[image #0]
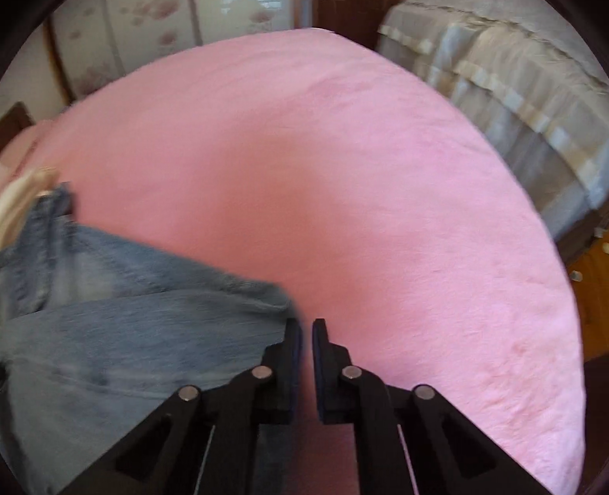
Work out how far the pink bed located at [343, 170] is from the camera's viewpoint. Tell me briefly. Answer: I'd say 18.6 centimeters.
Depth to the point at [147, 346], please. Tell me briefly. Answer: Looks like 11.0 centimeters.
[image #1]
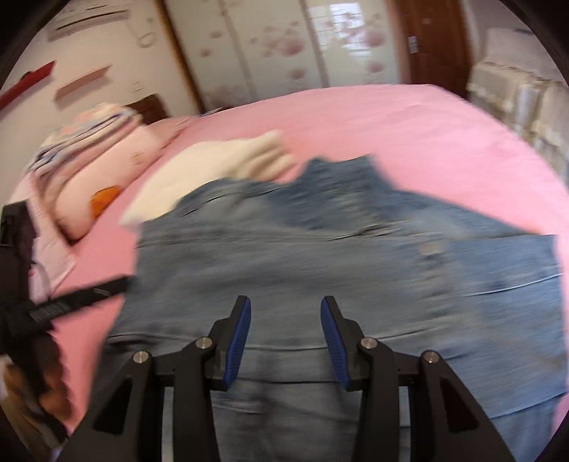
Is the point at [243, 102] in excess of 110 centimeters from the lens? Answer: yes
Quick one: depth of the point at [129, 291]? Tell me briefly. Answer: The point at [129, 291] sits about 14.9 centimeters away.
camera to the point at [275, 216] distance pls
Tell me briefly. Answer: About 27.4 centimeters from the camera.
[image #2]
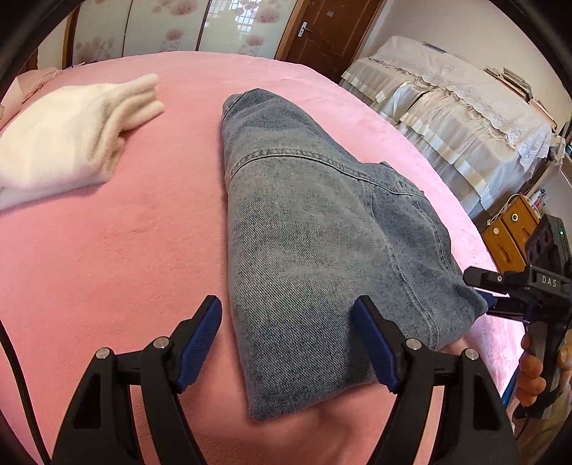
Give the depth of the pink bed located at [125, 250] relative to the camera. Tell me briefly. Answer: Roughly 13.2 centimeters.
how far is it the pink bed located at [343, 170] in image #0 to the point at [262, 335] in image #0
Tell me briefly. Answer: About 14.0 centimeters apart.
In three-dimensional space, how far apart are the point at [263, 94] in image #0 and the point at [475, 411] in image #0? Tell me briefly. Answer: That's roughly 39.9 centimeters.
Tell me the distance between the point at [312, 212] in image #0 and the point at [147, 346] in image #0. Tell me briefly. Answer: The distance is about 13.9 centimeters.
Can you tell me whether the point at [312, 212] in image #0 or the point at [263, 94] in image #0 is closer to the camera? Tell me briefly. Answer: Should be the point at [312, 212] in image #0.
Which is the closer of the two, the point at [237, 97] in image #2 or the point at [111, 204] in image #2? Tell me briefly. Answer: That's the point at [111, 204] in image #2.
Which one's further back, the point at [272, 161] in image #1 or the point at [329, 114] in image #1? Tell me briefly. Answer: the point at [329, 114] in image #1
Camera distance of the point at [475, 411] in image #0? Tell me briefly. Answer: 9.0 centimeters.
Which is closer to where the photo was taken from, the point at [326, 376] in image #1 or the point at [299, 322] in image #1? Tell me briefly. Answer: The point at [326, 376] in image #1 sits closer.
